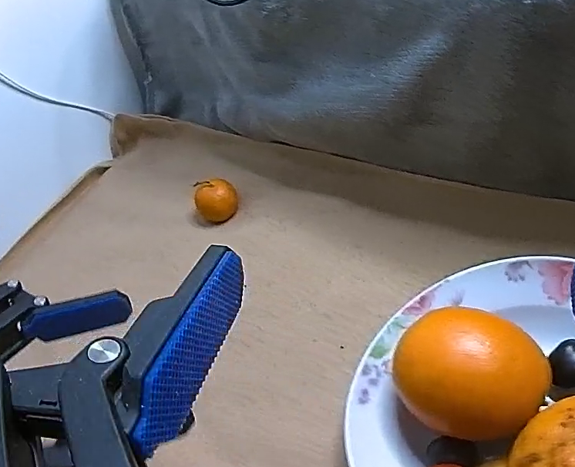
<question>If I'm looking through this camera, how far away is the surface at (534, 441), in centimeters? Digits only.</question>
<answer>15.7</answer>
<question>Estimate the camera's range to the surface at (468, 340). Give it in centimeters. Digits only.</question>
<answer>19.5</answer>
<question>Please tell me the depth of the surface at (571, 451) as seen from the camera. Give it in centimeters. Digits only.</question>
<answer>14.1</answer>
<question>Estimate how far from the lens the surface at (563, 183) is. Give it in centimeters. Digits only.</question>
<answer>25.6</answer>
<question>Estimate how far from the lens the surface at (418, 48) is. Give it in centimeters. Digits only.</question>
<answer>24.7</answer>
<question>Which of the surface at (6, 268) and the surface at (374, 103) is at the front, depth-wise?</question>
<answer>surface at (374, 103)</answer>
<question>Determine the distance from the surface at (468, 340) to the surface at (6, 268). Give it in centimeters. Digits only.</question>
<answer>48.5</answer>
